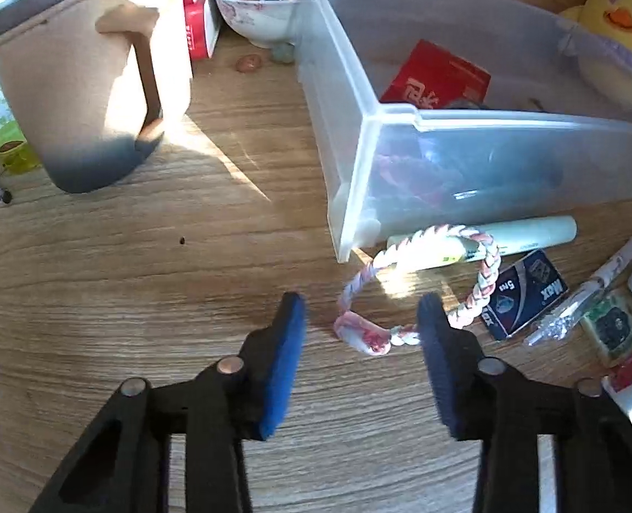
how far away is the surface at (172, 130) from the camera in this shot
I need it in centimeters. 18.2
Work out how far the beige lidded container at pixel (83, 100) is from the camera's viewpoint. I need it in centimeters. 10.8
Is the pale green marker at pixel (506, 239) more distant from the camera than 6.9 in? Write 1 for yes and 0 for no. 0
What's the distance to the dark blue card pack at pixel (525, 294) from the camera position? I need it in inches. 5.1
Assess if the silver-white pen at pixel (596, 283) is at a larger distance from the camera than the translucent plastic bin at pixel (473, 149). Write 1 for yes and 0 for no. 1
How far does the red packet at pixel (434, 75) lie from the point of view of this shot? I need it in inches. 6.9
